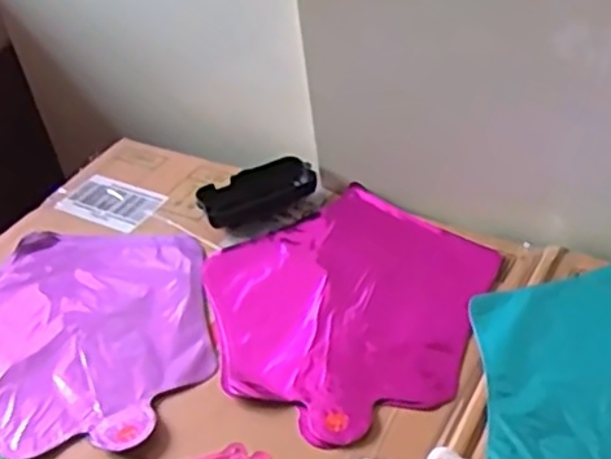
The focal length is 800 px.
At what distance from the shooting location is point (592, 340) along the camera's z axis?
0.587 m

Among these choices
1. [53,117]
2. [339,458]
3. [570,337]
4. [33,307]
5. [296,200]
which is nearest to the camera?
[339,458]

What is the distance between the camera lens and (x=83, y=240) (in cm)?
75.2

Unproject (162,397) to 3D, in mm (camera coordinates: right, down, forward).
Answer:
(-105, 124, 583)

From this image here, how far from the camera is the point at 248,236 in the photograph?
73.2cm

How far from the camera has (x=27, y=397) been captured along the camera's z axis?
59.0 centimetres

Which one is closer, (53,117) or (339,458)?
(339,458)

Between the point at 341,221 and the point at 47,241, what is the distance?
0.906ft

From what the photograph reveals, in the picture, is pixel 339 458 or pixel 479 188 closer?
pixel 339 458

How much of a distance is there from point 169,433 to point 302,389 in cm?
9.9

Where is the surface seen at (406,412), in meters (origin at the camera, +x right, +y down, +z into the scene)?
(0.071, 0.129, 0.555)

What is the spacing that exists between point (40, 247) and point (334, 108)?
0.987 ft

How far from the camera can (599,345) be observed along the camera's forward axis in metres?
0.582

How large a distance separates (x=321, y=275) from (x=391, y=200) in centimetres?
12.3

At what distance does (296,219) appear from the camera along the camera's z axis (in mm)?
743

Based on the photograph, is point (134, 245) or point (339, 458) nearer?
point (339, 458)

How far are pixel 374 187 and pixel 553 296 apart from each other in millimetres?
208

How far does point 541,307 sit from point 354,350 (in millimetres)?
151

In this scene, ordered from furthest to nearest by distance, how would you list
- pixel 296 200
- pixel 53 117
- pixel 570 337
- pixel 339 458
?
pixel 53 117 → pixel 296 200 → pixel 570 337 → pixel 339 458

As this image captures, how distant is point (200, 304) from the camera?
0.658m

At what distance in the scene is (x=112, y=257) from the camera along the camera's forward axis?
721mm

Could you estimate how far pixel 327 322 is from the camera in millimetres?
626

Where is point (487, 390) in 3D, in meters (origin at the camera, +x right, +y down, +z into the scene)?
(0.129, 0.114, 0.559)
